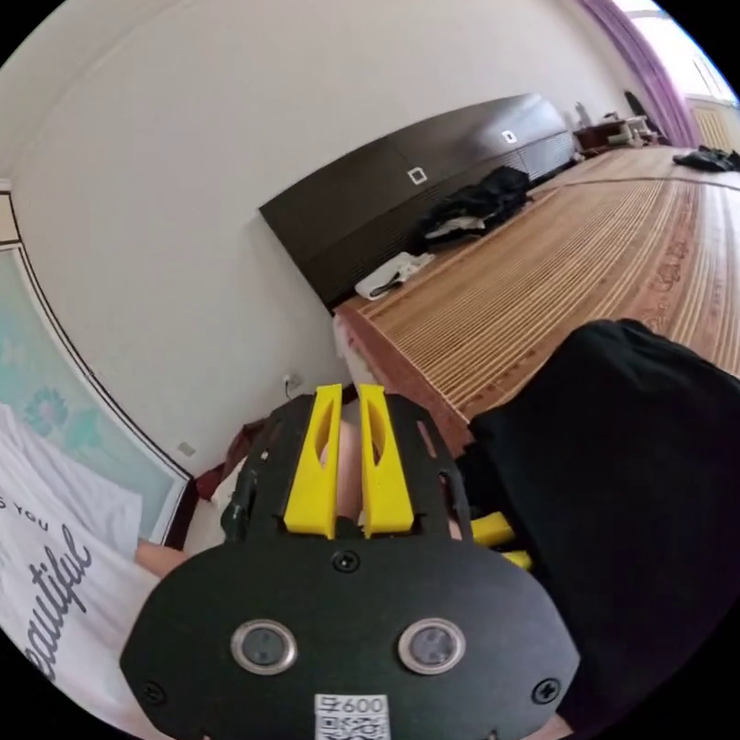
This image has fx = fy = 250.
The distance between the lens and the surface at (179,257) is 116.6 centimetres.
The surface at (499,210) is at a depth of 88.8 centimetres.
In camera coordinates, the surface at (544,402) has a depth of 28.8 centimetres.
The z-distance from the camera to the surface at (520,293) is 54.3 centimetres.
In the real scene, the surface at (499,210) and the surface at (228,272) are separated by 145.0 centimetres, point to point.
